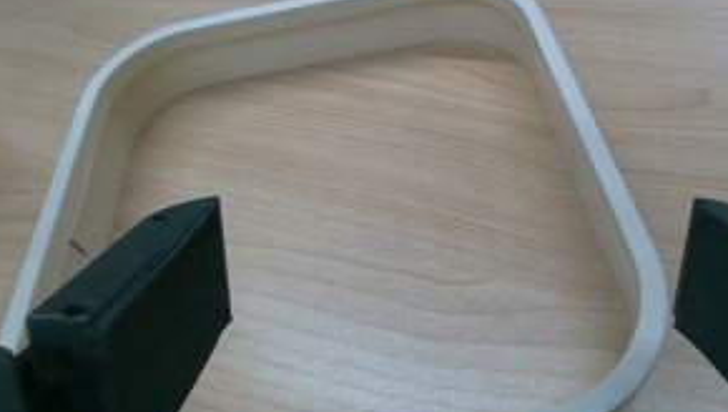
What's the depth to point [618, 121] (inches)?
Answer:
7.7 in
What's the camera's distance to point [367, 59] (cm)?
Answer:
23.9 cm
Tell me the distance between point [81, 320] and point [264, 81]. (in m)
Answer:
0.191 m
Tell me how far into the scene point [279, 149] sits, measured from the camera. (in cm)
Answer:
21.7 cm
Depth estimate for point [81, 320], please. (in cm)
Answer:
6.4 cm
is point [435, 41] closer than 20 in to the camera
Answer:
yes
